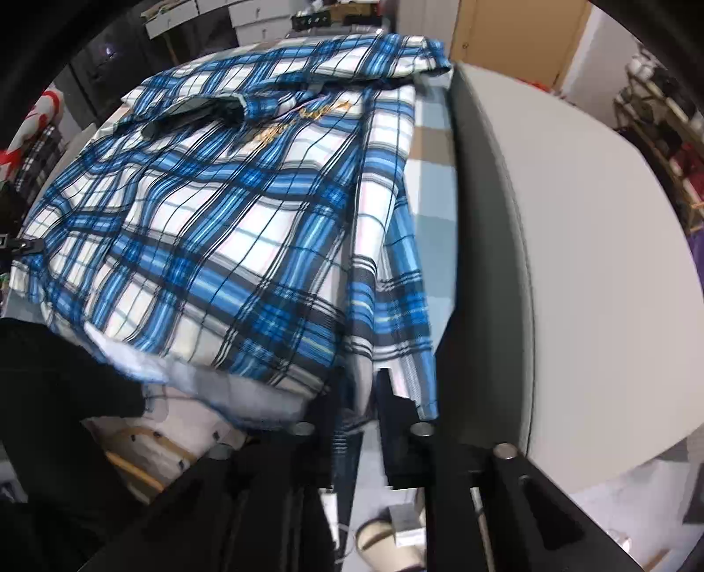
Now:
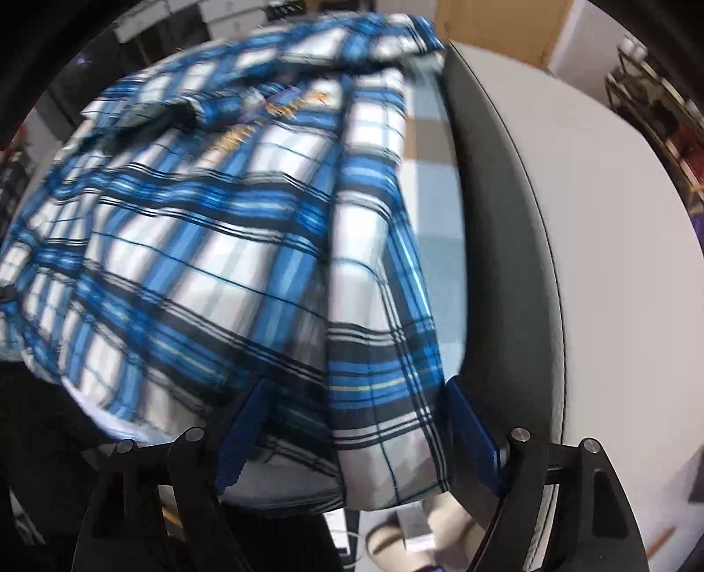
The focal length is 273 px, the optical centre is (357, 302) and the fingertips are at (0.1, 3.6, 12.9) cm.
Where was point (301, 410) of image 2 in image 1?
[314, 337]
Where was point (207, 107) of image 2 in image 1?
[250, 103]
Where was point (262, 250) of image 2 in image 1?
[290, 216]
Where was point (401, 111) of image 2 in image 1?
[411, 120]
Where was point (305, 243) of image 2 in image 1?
[325, 212]
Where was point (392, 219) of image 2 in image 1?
[398, 199]
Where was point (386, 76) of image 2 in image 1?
[401, 91]
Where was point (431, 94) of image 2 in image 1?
[438, 107]
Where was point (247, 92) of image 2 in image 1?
[283, 97]
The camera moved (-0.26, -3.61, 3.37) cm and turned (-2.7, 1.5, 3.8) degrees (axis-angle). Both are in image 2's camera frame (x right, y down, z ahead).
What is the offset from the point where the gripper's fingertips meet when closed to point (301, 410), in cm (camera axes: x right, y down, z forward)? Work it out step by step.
Match in image 1: (314, 337)
Lens distortion: too large to triangulate
Estimated depth ≈ 11.8 cm
Right of the camera ≈ -2.6 cm
Down from the camera ≈ 5.0 cm
Offset = (right, down, depth) - fingertips = (-2.6, 5.0, 11.8) - (0.1, 3.6, 12.9) = (-2.7, 1.4, -1.1) cm
Between the fingers? maybe
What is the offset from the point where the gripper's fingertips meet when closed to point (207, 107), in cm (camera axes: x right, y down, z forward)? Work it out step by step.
Match in image 1: (250, 103)
Lens distortion: too large to triangulate
Estimated depth ≈ 15.4 cm
Right of the camera ≈ -12.2 cm
Down from the camera ≈ -16.0 cm
Offset = (right, down, depth) - fingertips = (-12.2, -16.0, 15.4) - (0.1, 3.6, 12.9) = (-12.3, -19.6, 2.5) cm
Between the fingers? no
